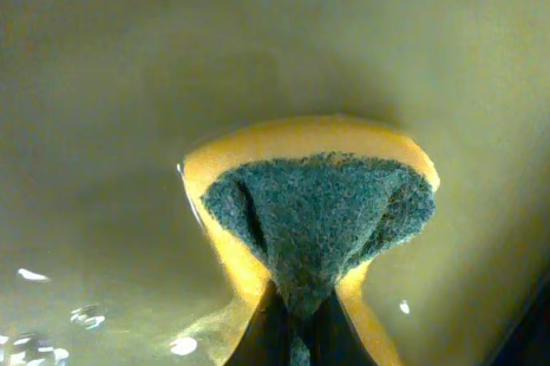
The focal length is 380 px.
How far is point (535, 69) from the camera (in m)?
0.11
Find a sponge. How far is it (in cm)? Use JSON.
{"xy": [312, 187], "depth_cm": 8.6}
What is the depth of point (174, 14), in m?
0.08
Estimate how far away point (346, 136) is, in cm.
9.3
